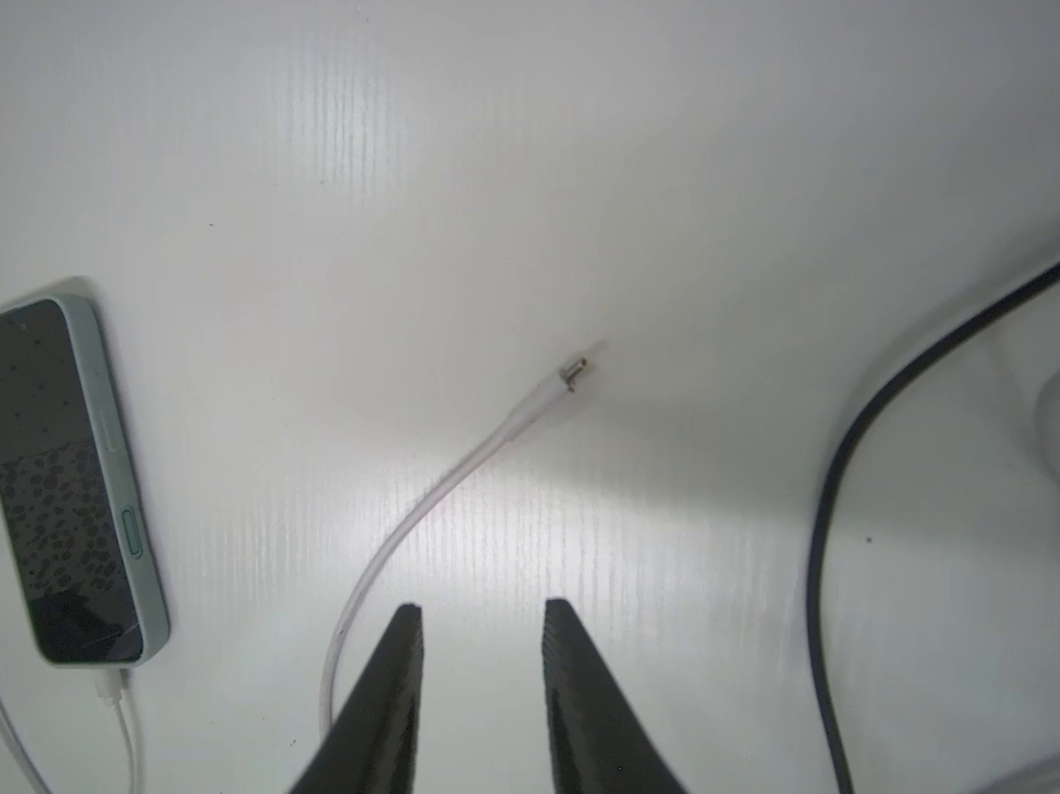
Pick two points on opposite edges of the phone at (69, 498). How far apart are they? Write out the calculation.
True span ≈ 14.8 cm
Opposite edges: (23, 304), (109, 666)
Span in pixels = √((109 - 23)² + (666 - 304)²) = 372 px
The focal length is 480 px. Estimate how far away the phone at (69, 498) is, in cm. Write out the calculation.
Depth = focal length × true span / span in pixels = 480 × 14.8 / 372 = 19.1 cm
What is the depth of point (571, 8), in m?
0.141
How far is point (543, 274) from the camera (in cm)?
14.8
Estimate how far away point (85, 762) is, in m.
0.226
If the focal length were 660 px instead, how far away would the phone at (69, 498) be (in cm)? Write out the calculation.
Depth = focal length × true span / span in pixels = 660 × 14.8 / 372 = 26.3 cm
